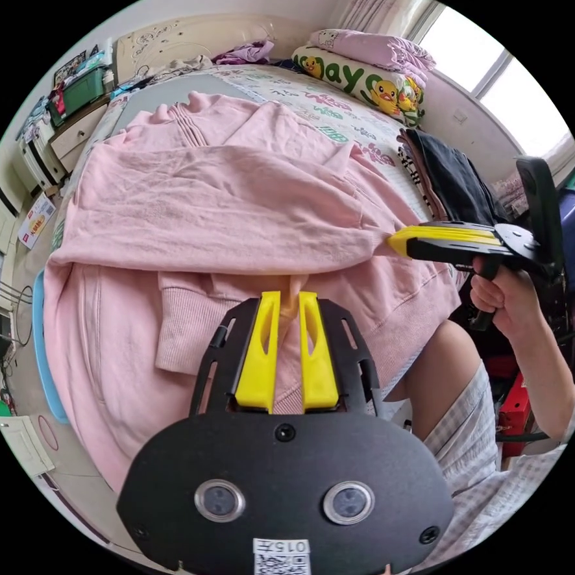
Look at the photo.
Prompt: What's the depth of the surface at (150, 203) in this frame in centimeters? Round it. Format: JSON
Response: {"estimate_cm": 15}

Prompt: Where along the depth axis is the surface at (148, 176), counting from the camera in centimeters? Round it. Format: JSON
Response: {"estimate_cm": 17}

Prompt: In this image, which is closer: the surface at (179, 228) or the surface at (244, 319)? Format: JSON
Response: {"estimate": "surface at (244, 319)"}

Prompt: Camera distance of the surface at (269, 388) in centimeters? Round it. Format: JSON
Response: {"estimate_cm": 6}

